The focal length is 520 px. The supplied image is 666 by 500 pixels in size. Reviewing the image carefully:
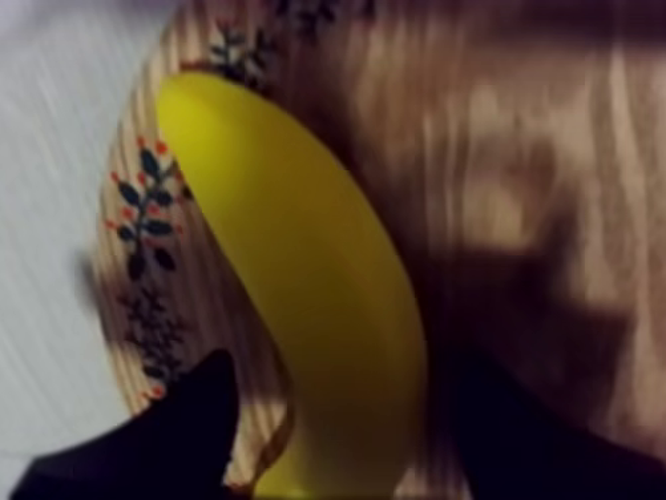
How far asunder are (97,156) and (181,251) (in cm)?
4.0

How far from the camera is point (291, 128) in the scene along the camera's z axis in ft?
0.311

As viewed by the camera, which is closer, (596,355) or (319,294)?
(319,294)

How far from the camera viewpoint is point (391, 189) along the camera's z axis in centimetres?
12.1

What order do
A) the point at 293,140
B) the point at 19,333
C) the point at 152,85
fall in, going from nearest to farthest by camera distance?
the point at 293,140 → the point at 152,85 → the point at 19,333

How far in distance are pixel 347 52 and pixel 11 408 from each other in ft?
0.706

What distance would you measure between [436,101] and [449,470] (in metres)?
0.114

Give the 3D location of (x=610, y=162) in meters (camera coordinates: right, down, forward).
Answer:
(0.064, -0.021, 0.106)

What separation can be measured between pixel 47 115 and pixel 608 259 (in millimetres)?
163

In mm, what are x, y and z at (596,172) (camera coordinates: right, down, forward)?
(61, -18, 108)

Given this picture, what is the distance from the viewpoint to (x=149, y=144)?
0.121 metres

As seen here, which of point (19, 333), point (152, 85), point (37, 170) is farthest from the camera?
point (19, 333)

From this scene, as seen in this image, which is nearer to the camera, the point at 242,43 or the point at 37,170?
the point at 242,43

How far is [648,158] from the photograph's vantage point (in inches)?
4.08

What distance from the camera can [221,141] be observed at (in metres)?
0.091

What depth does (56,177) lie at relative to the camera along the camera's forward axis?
0.143 metres

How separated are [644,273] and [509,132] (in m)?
0.052

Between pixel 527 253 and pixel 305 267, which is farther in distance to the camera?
pixel 527 253

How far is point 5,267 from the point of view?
164mm

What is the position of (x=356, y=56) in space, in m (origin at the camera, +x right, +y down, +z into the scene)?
(0.005, -0.042, 0.107)

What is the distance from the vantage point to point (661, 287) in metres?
0.115

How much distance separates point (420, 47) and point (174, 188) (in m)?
0.068

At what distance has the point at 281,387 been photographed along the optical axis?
14.8 centimetres
